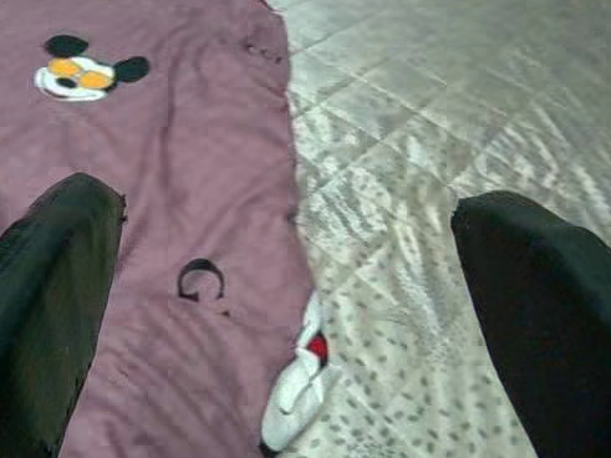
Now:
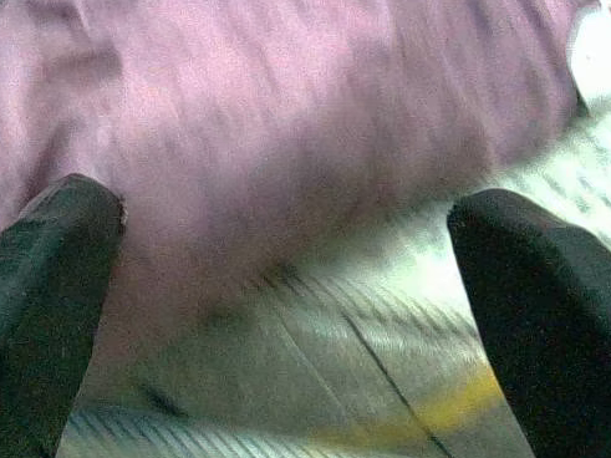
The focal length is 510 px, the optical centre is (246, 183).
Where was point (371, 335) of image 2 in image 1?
out of view
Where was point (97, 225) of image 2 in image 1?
on the gripper
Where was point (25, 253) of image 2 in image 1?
on the gripper
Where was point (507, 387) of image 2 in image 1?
on the gripper
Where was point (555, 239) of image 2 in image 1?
on the gripper
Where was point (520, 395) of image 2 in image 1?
on the gripper
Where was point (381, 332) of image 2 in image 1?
out of view
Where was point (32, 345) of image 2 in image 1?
on the gripper
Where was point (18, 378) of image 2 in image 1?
on the gripper
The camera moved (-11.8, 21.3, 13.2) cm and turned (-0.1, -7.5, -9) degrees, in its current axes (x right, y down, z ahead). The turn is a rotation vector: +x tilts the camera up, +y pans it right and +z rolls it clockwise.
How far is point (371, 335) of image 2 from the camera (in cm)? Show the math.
Same point in image 1: out of view, so can't triangulate
Depth by eye ≈ 17.4 cm
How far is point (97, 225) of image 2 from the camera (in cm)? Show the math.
Same point in image 1: it moves with the camera, so can't triangulate
Depth by eye ≈ 8.6 cm
